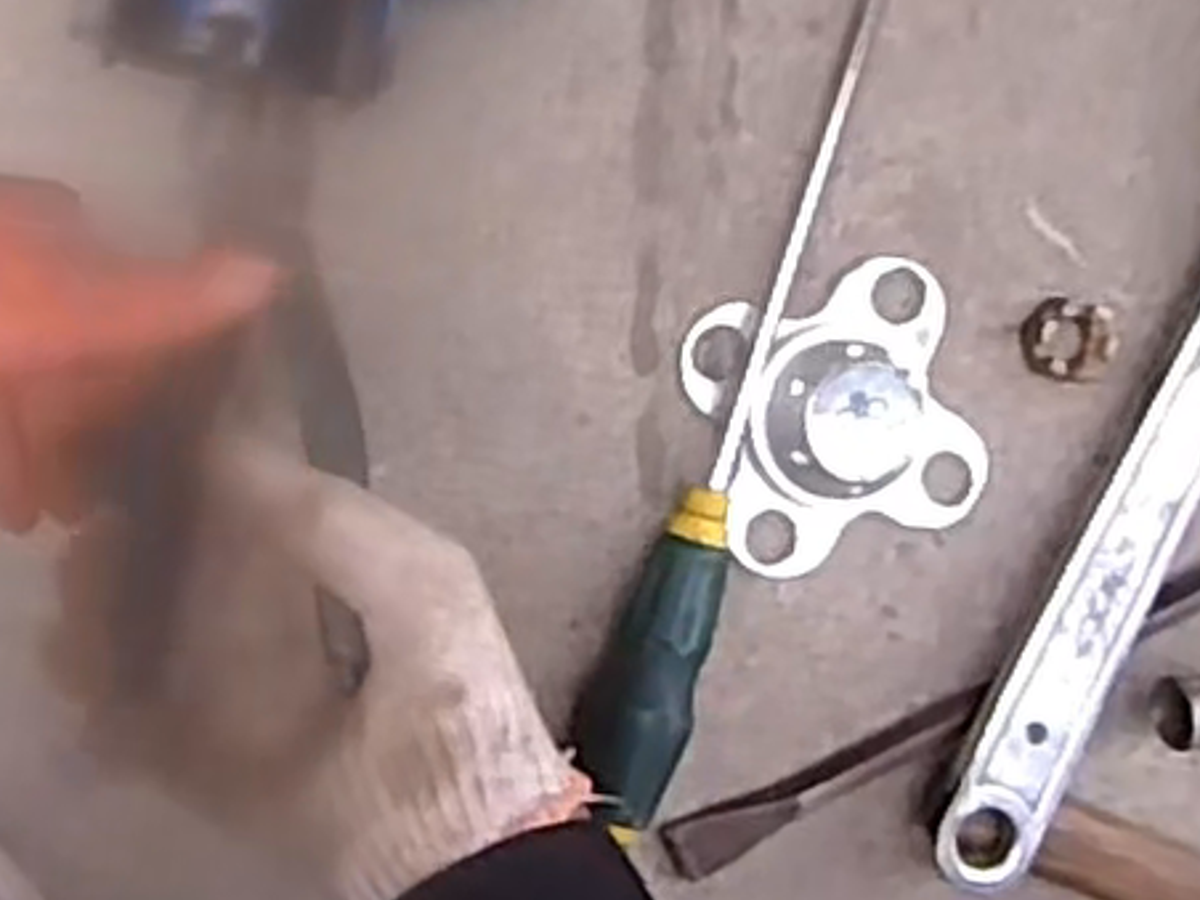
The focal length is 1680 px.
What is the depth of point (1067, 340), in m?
0.61
